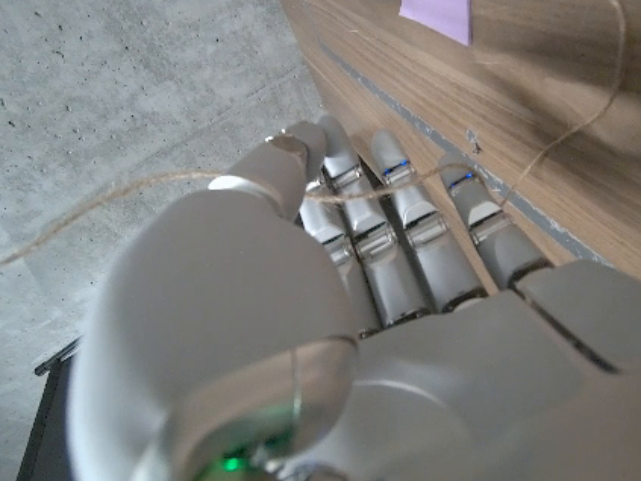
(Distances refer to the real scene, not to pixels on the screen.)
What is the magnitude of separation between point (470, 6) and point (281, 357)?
221 millimetres

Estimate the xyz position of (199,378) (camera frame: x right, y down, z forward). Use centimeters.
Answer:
(-1.6, 1.7, 4.9)

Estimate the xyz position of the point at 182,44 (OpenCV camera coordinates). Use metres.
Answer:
(-0.273, -0.365, 0.731)

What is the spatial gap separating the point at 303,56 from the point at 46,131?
53.7 centimetres

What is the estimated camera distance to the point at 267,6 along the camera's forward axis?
734 mm

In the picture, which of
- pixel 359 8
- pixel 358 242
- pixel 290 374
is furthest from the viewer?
pixel 359 8

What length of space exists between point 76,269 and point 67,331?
212 mm

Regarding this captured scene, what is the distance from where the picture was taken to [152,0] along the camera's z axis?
2.224 feet

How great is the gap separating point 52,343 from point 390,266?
48.48 inches

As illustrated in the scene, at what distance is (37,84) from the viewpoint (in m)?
0.704

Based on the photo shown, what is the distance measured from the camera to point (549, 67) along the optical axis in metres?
0.157

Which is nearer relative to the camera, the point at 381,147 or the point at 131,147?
the point at 381,147

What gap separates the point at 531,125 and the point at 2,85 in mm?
873

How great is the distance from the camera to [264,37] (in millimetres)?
765

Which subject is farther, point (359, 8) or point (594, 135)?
point (359, 8)

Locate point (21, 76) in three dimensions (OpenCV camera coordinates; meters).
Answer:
(-0.528, -0.271, 0.691)

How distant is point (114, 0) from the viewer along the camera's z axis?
0.664 metres

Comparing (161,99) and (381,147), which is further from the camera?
(161,99)

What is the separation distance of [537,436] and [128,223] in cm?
100.7

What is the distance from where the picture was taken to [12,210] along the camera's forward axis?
2.693ft

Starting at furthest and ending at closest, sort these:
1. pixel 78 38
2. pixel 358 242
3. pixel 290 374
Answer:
pixel 78 38
pixel 358 242
pixel 290 374

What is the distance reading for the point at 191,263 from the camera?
59mm

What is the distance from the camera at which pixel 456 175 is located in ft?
0.455
